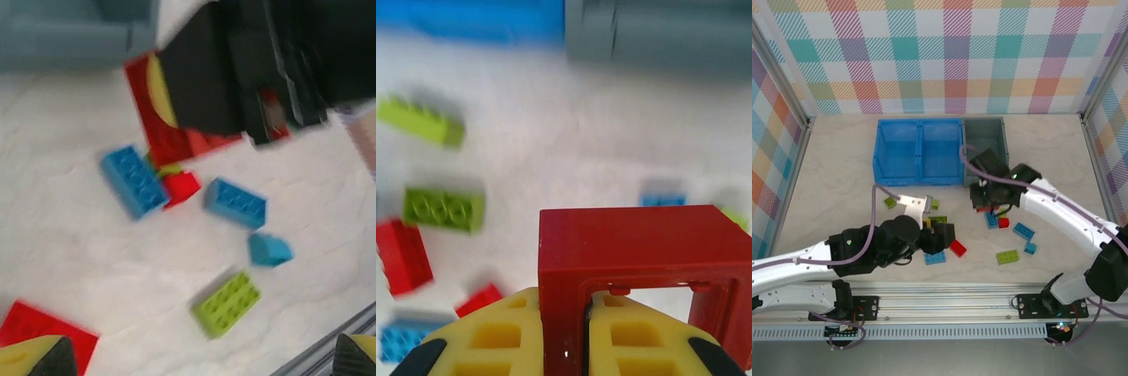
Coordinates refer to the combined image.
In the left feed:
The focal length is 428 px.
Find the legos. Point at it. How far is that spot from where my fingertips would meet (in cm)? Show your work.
Where the fingertips would meet: at (204, 358), depth ≈ 9.3 cm
Legos: at (229, 303), depth ≈ 38.1 cm
Ahead = object depth − fingertip depth = 38.1 − 9.3 = 28.8 cm
Right of the fingertips ≈ 2.5 cm
Down from the fingertips ≈ 6.0 cm
Straight-line distance = √(ahead² + right² + down²) = √(28.8² + 2.5² + 6.0²) = 29.5 cm
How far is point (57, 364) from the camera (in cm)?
8.2
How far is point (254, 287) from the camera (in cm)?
40.2
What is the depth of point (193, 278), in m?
0.394
